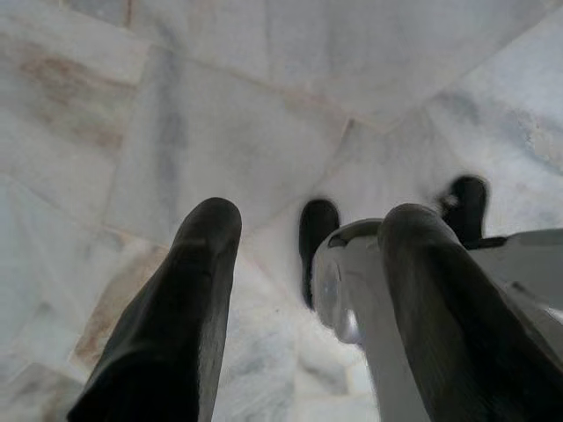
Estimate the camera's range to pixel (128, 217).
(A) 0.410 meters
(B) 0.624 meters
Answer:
B
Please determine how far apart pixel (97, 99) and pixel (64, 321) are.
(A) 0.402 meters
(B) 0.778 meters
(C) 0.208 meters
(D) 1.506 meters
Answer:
A
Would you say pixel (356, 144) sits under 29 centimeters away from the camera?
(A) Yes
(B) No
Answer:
B
